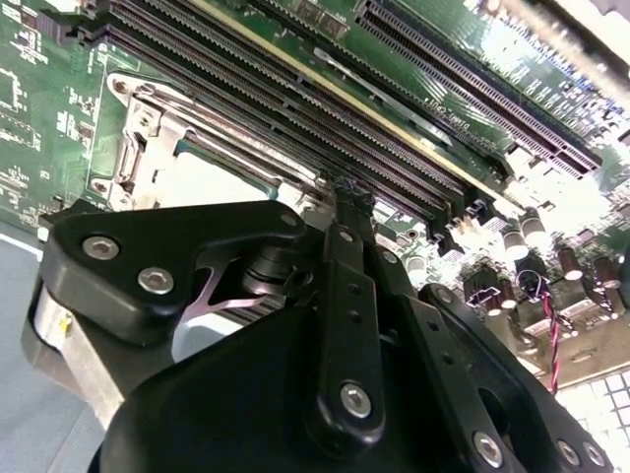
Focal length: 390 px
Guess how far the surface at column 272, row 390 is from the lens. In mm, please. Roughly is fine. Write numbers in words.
Sixty-six millimetres.

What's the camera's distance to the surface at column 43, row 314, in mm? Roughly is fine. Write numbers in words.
Seventy-five millimetres.

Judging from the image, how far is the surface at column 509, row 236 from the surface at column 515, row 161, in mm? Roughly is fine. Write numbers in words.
Thirty-five millimetres.

